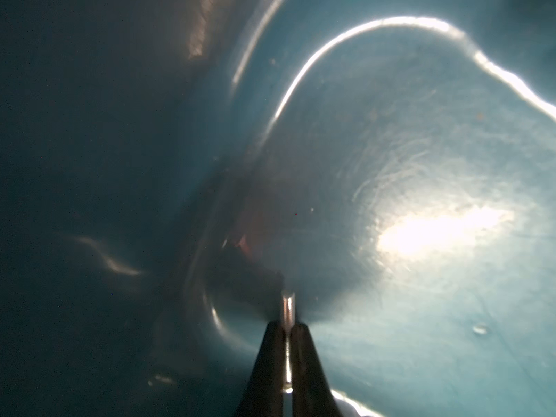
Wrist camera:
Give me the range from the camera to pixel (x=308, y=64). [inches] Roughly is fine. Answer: 3 in
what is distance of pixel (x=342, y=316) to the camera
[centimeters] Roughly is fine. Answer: 10 cm
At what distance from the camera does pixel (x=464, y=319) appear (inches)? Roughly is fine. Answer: 4 in
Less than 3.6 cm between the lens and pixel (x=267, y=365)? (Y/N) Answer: N
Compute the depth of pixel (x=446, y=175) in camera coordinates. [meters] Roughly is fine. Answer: 0.07 m
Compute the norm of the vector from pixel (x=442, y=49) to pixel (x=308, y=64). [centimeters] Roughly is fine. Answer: 4 cm
